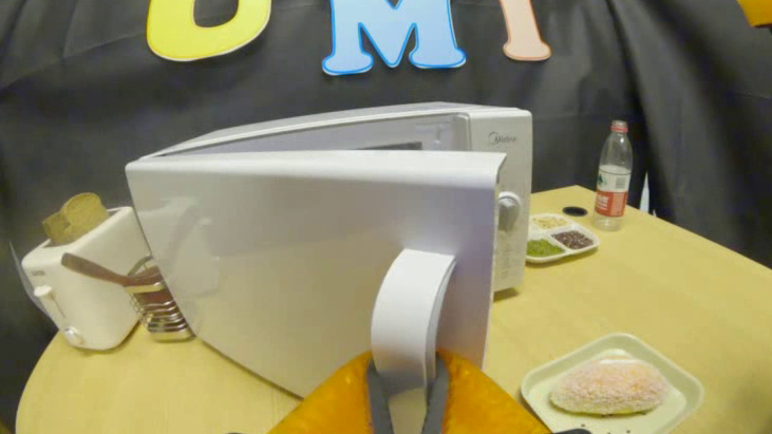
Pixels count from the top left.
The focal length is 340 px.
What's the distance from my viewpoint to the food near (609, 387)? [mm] Its depth is about 228 mm.
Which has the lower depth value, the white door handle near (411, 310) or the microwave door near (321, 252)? The white door handle is nearer.
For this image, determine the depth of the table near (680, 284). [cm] Roughly 38.6 cm from the viewpoint.
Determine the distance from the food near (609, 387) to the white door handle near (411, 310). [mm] That's roughly 269 mm.
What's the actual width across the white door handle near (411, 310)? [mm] It measures about 23 mm.
